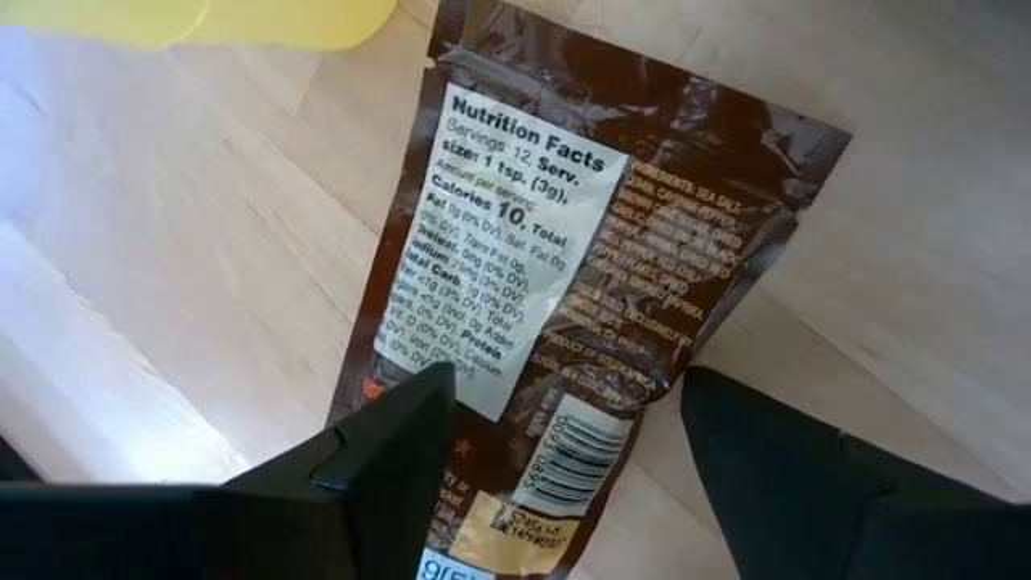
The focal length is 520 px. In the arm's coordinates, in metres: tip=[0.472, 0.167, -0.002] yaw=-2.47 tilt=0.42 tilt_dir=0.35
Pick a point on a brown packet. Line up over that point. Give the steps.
Brown packet: pixel (609, 184)
Where the gripper would land: (568, 386)
Gap right in the picture ~ 0.008 m
Gap up in the picture ~ 0.042 m
Picture right, in the arm's axes = (cos(yaw), sin(yaw)) = (cos(-2.47), sin(-2.47)) = (-0.783, -0.622)
Picture up, in the arm's axes = (-sin(yaw), cos(yaw)) = (0.622, -0.783)
Move = gap right * picture right + gap up * picture up = 0.008 * (-0.783, -0.622) + 0.042 * (0.622, -0.783) = (0.020, -0.038) m
Goal = tip + move = (0.472, 0.167) + (0.020, -0.038) = (0.492, 0.129) m
Distance to move = sqrt(0.020**2 + (-0.038)**2) = 0.043 m
Already lined up (within 0.02 m)? 0.043 >= 0.02, so no
